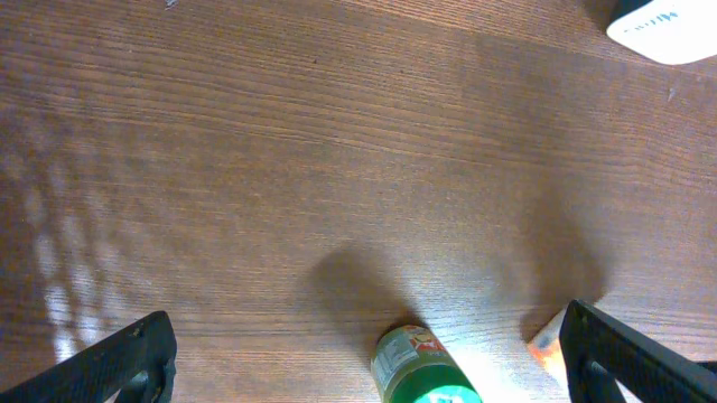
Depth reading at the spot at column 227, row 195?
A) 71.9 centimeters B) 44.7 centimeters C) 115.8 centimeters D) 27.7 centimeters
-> D
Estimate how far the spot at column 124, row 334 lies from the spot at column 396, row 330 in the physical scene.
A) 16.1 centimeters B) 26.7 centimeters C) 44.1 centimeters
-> B
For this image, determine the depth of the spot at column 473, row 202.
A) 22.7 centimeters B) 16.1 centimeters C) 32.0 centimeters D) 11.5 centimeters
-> C
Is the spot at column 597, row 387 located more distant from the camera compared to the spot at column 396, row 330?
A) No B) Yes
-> A
